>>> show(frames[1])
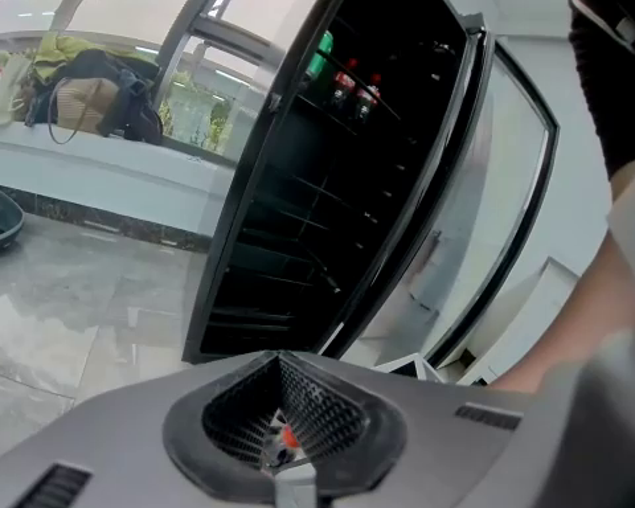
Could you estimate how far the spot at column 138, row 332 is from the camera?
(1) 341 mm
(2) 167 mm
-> (1)
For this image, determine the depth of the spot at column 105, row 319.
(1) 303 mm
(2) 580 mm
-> (1)
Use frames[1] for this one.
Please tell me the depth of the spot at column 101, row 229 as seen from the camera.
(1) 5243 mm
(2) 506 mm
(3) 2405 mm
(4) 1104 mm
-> (2)
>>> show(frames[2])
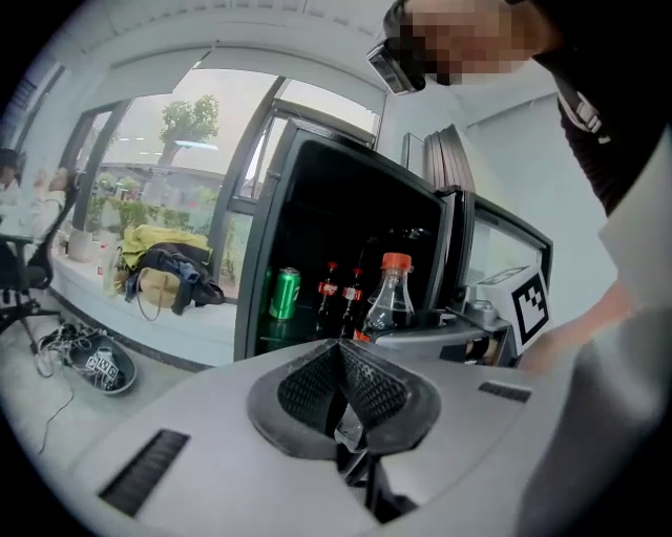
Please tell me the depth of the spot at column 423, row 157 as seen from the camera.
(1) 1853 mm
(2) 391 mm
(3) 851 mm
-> (3)
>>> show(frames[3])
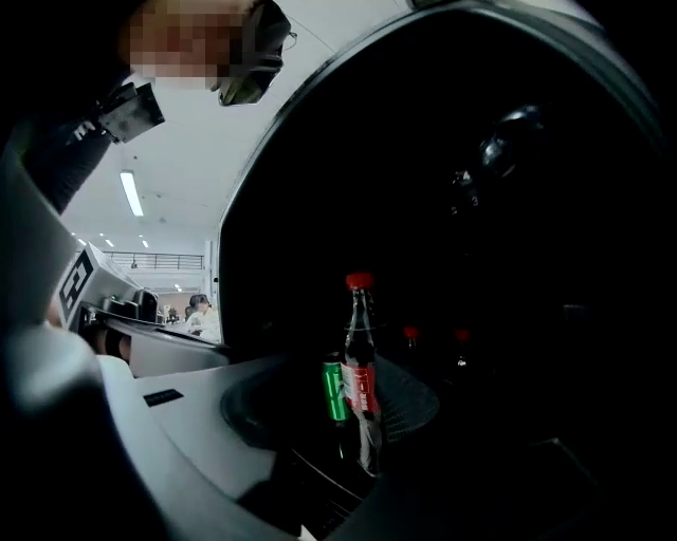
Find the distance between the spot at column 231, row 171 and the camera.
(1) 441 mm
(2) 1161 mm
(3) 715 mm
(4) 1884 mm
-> (4)
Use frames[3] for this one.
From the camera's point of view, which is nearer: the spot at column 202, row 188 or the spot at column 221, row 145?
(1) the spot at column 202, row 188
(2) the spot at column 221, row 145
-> (2)
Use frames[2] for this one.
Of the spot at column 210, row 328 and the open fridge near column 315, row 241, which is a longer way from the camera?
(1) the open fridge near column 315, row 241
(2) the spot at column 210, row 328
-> (2)
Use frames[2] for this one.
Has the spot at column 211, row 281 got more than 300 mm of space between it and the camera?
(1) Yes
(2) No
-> (1)
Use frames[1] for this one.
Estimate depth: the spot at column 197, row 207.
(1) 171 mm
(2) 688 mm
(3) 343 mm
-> (2)
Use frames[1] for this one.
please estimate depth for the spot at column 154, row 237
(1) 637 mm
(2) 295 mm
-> (1)
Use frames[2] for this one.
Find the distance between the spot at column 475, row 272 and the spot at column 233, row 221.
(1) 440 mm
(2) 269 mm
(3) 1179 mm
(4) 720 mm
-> (3)
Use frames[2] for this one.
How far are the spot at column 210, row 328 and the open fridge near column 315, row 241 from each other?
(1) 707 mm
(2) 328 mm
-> (1)
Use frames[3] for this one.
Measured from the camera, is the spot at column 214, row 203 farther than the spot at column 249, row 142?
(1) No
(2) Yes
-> (2)
